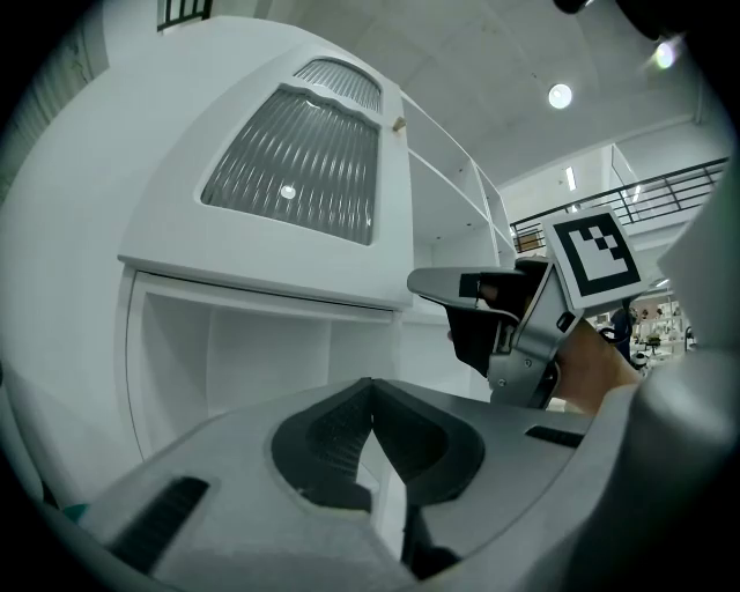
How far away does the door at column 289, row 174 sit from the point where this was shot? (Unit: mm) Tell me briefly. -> Around 151 mm.
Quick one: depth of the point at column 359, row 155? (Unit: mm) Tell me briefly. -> Maybe 202 mm.
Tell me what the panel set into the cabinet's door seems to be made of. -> Ribbed, see-through glass or plastic
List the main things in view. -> White cabinet, open shelves, two grippers, square marker, arm, railing, ceiling lights
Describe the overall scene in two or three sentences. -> A wide fisheye view shows a white cabinet with a ribbed-glass door above an open compartment, with open shelves beside it. A gripper with dark pads fills the bottom of the view, and a second gripper carrying a black-and-white square marker is at the right, with an arm behind it. The setting is a bright indoor space with ceiling lights and a railing in the background.
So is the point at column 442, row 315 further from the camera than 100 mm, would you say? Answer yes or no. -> Yes.
